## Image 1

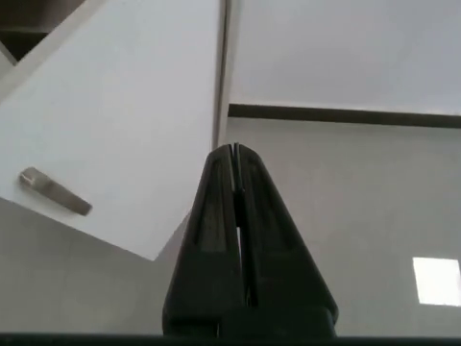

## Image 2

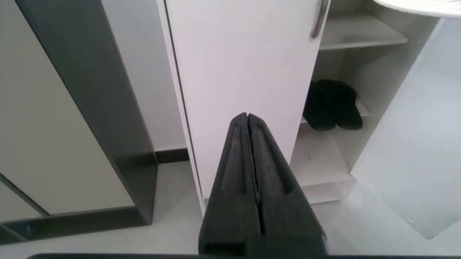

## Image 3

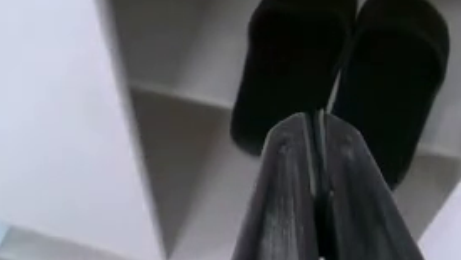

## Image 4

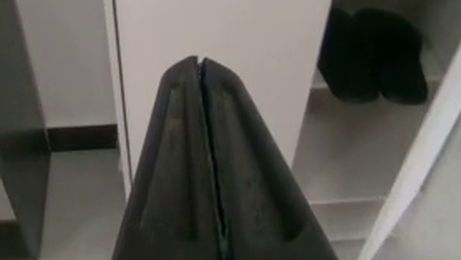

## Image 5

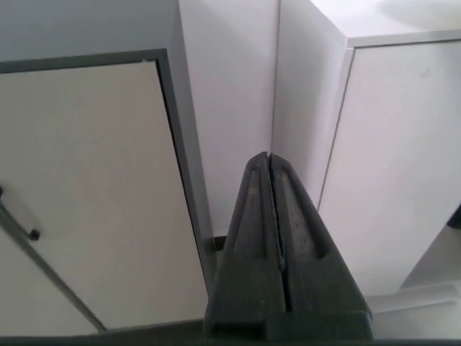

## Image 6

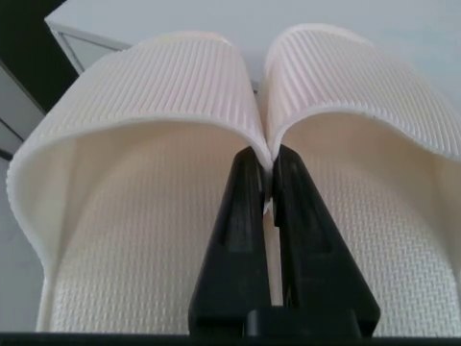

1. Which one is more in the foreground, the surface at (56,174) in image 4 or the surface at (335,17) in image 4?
The surface at (335,17) in image 4
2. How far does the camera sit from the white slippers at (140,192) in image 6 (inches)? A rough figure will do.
8 inches
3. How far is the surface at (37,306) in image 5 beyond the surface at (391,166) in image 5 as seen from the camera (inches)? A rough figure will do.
8 inches
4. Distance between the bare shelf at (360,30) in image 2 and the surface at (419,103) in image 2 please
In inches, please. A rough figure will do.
8 inches
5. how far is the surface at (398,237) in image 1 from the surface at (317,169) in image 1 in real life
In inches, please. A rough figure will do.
13 inches
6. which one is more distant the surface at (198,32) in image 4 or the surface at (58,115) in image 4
The surface at (58,115) in image 4
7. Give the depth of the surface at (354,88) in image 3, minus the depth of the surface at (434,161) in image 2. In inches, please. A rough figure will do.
-4 inches
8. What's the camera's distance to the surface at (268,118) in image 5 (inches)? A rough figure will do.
29 inches
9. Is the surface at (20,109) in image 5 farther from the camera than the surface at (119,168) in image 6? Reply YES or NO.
YES
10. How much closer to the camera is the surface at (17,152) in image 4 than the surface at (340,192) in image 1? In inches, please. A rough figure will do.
6 inches
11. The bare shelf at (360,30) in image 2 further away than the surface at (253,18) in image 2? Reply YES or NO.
YES
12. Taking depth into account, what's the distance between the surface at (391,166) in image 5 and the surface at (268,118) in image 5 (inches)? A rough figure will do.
14 inches
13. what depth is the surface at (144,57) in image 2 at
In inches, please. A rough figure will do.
28 inches
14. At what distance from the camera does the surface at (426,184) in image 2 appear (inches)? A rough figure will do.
24 inches
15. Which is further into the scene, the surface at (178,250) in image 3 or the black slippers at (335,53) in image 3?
The surface at (178,250) in image 3
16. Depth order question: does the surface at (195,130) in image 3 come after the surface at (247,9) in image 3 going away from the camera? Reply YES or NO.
YES
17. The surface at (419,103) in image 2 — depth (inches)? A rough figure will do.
21 inches
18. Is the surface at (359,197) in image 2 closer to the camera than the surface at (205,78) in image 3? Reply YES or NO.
NO
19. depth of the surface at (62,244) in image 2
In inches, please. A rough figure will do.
32 inches
